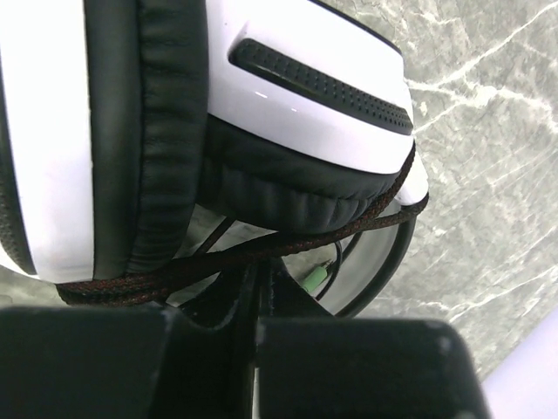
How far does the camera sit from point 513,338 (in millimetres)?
427

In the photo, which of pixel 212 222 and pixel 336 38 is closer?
pixel 336 38

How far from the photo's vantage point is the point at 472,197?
10.63 inches

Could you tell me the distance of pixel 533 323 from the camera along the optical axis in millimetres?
433

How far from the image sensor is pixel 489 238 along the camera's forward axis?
1.000 ft

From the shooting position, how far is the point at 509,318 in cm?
39.5

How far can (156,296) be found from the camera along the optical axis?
9.7cm

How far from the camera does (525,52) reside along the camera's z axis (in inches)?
8.98

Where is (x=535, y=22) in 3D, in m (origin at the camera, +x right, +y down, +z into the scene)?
(0.168, -0.123, 0.221)

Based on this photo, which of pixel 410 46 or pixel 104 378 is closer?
pixel 104 378

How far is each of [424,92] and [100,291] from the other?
7.96 inches

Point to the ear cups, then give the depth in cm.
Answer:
(305, 97), 7.7 cm

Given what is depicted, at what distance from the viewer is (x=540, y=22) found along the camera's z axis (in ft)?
0.73

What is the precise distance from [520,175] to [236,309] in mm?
302

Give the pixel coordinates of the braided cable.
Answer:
(349, 229)

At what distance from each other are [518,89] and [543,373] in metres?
0.43

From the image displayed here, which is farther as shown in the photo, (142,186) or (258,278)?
(258,278)

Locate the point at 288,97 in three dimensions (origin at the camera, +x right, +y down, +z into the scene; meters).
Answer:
(0.002, -0.025, 0.076)

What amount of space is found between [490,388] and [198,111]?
1.896 ft
